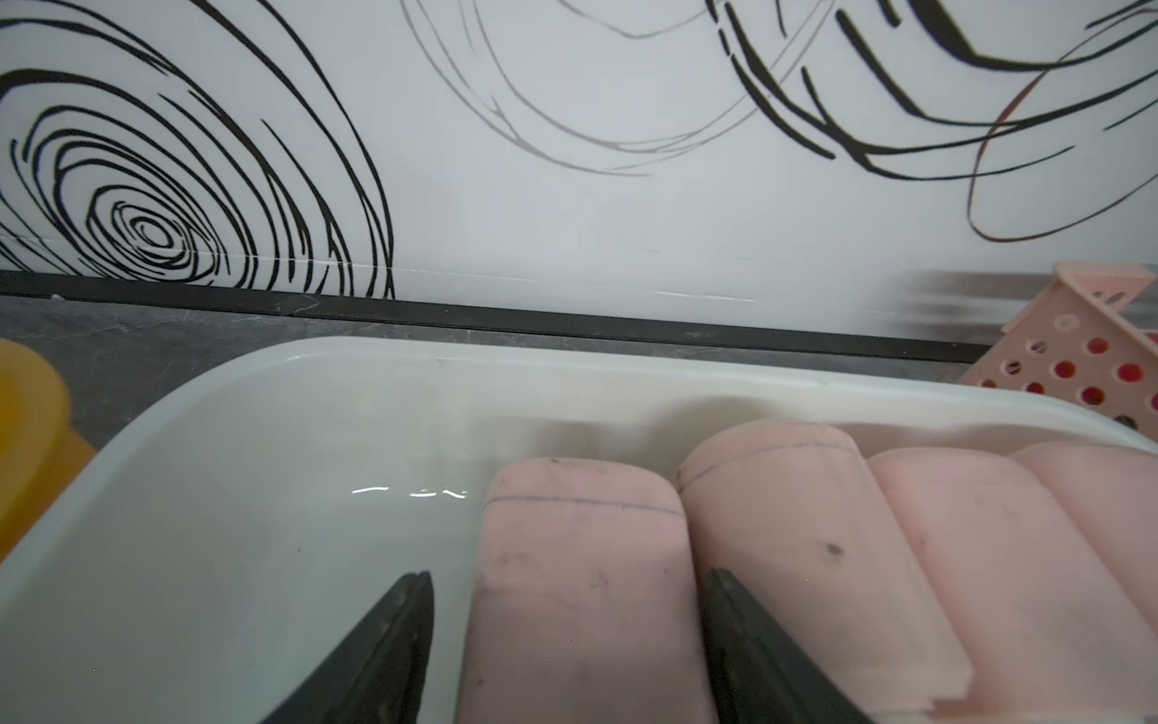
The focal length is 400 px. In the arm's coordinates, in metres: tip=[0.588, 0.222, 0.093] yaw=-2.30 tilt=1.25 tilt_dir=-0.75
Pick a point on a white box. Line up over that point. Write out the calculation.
White box: pixel (375, 354)
Where the gripper would land: (569, 590)
Gap right in the image ≈ -0.066 m
Gap up in the image ≈ 0.066 m
Image right, in the arm's axes = (cos(yaw), sin(yaw)) = (cos(-2.30), sin(-2.30)) = (-0.666, -0.746)
Image up, in the arm's axes = (-sin(yaw), cos(yaw)) = (0.746, -0.666)
Move = gap right × image right + gap up × image up = -0.066 × (-0.666, -0.746) + 0.066 × (0.746, -0.666) = (0.093, 0.005) m
Target = tip + move = (0.588, 0.222) + (0.093, 0.005) = (0.681, 0.227) m
Distance to move = √(0.093² + 0.005²) = 0.093 m
Already lined up (within 0.02 m)? 0.093 ≥ 0.02, so no
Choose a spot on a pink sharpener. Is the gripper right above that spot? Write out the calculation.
Pink sharpener: pixel (582, 533)
Where the gripper would land: (569, 590)
Gap right in the image ≈ 0.003 m
Gap up in the image ≈ 0.009 m
Image right, in the arm's axes = (cos(yaw), sin(yaw)) = (cos(-2.30), sin(-2.30)) = (-0.666, -0.746)
Image up, in the arm's axes = (-sin(yaw), cos(yaw)) = (0.746, -0.666)
Move = gap right × image right + gap up × image up = 0.003 × (-0.666, -0.746) + 0.009 × (0.746, -0.666) = (0.005, -0.008) m
Target = tip + move = (0.588, 0.222) + (0.005, -0.008) = (0.593, 0.214) m
Distance to move = √(0.005² + (-0.008)²) = 0.009 m
Lined up (within 0.02 m)? 0.009 < 0.02, so yes
